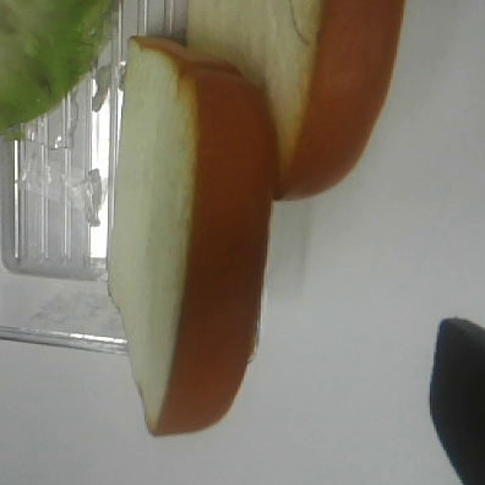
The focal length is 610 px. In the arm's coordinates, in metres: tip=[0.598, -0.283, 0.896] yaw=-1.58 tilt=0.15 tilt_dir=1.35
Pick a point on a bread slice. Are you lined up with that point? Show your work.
Bread slice: pixel (196, 175)
Where the gripper would land: (209, 307)
Offset right in the picture ≈ -0.003 m
Offset up in the picture ≈ 0.032 m
Picture right, in the arm's axes = (cos(yaw), sin(yaw)) = (cos(-1.58), sin(-1.58)) = (-0.009, -1.000)
Picture up, in the arm's axes = (-sin(yaw), cos(yaw)) = (1.000, -0.009)
Move = offset right × picture right + offset up × picture up = -0.003 × (-0.009, -1.000) + 0.032 × (1.000, -0.009) = (0.032, 0.003) m
New position = tip + move = (0.598, -0.283) + (0.032, 0.003) = (0.630, -0.280) m
Distance to move = √(0.032² + 0.003²) = 0.032 m
Lined up (within 0.02 m)? 0.032 ≥ 0.02, so no
